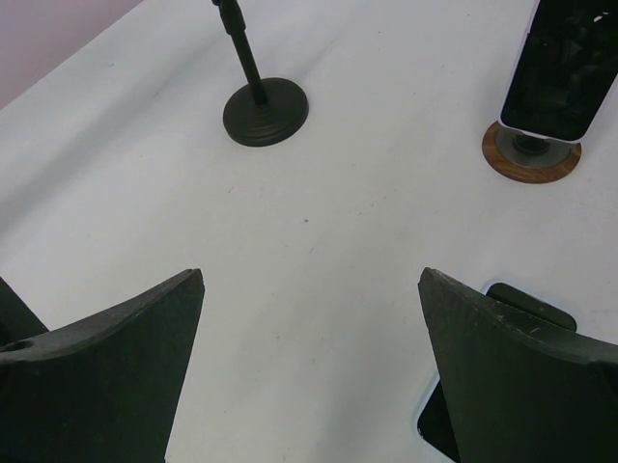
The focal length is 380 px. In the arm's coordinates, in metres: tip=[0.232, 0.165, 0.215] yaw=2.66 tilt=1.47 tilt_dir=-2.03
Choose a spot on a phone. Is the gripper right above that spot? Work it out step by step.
Phone: pixel (565, 72)
Where the gripper would land: (356, 383)
Offset right in the image: about 0.190 m
Offset up in the image: about 0.203 m
Image right, in the arm's axes = (cos(yaw), sin(yaw)) = (cos(2.66), sin(2.66)) = (-0.886, 0.463)
Image up, in the arm's axes = (-sin(yaw), cos(yaw)) = (-0.463, -0.886)
Move = offset right * image right + offset up * image up = 0.190 * (-0.886, 0.463) + 0.203 * (-0.463, -0.886) = (-0.262, -0.092) m
Target = tip + move = (0.232, 0.165) + (-0.262, -0.092) = (-0.030, 0.073) m
Length of the move = sqrt((-0.262)^2 + (-0.092)^2) = 0.278 m
Lined up (within 0.02 m)? 0.278 >= 0.02, so no
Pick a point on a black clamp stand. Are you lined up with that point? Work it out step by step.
Black clamp stand: pixel (266, 111)
Where the gripper would land: (356, 383)
Offset right in the image: about -0.090 m
Offset up in the image: about 0.321 m
Image right, in the arm's axes = (cos(yaw), sin(yaw)) = (cos(2.66), sin(2.66)) = (-0.886, 0.463)
Image up, in the arm's axes = (-sin(yaw), cos(yaw)) = (-0.463, -0.886)
Move = offset right * image right + offset up * image up = -0.090 * (-0.886, 0.463) + 0.321 * (-0.463, -0.886) = (-0.069, -0.326) m
Target = tip + move = (0.232, 0.165) + (-0.069, -0.326) = (0.163, -0.161) m
Length of the move = sqrt((-0.069)^2 + (-0.326)^2) = 0.333 m
Lined up (within 0.02 m)? 0.333 >= 0.02, so no
